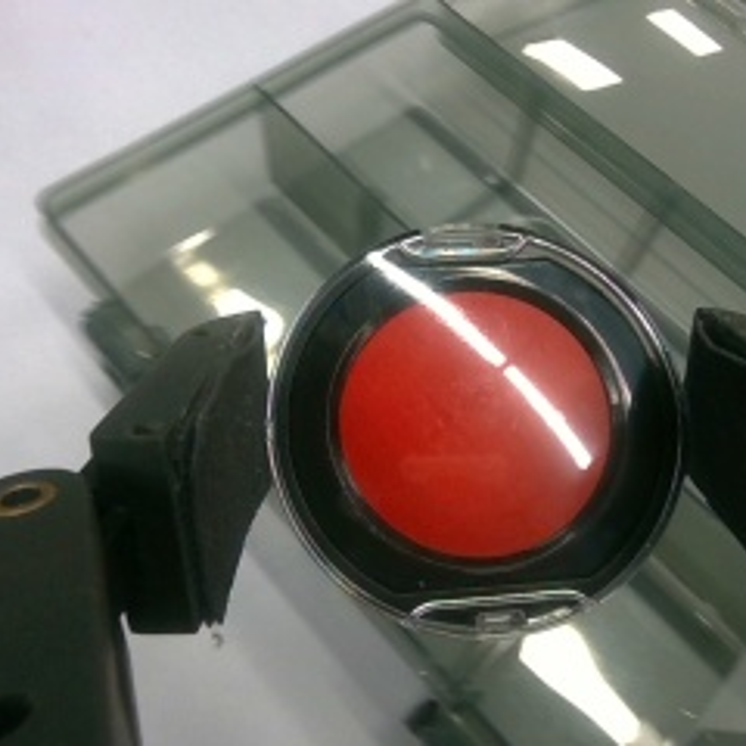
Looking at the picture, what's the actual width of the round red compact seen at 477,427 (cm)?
5.3 cm
